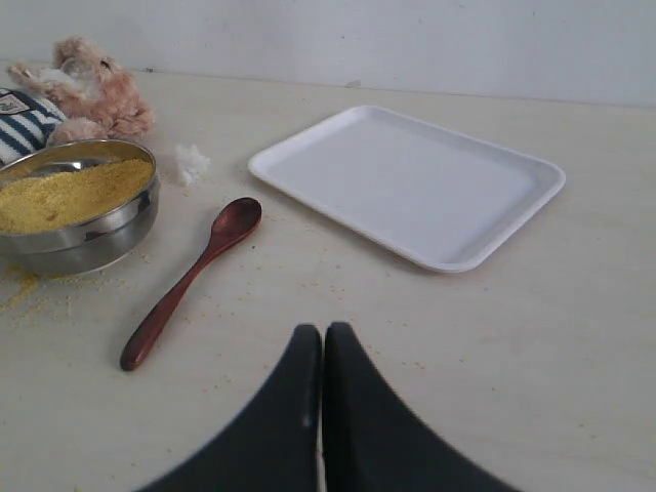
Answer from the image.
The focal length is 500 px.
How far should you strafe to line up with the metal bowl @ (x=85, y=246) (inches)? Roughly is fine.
7 to the left
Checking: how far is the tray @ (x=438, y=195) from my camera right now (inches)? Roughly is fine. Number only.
18
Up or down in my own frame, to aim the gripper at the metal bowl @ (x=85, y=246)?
down
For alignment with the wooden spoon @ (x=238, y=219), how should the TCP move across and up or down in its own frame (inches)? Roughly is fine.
3 to the left / 3 down
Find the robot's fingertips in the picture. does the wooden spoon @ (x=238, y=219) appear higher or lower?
higher
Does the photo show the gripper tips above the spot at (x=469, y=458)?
yes
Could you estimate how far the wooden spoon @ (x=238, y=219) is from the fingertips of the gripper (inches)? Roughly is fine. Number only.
13
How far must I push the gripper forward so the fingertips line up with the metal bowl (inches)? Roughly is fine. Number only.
9
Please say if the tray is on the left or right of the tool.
right
